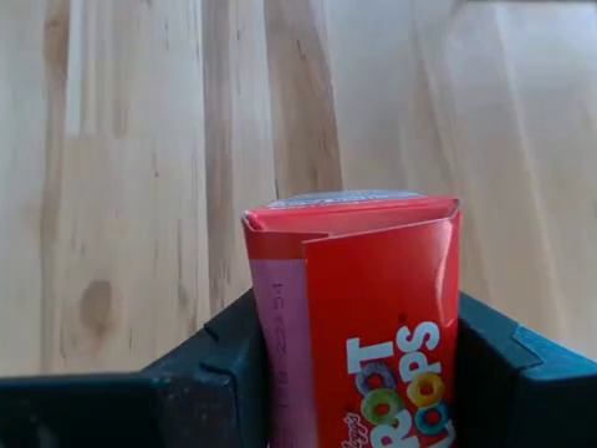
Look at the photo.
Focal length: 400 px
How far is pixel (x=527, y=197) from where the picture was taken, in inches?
Close to 10.8in.

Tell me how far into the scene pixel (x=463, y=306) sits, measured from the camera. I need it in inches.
It's about 3.3in away.

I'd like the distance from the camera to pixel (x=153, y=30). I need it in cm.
It's about 28.2cm away.

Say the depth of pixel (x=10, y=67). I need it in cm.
Close to 26.9cm.

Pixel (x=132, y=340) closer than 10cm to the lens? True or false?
false

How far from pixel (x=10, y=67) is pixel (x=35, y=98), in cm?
That's roughly 2.8cm.

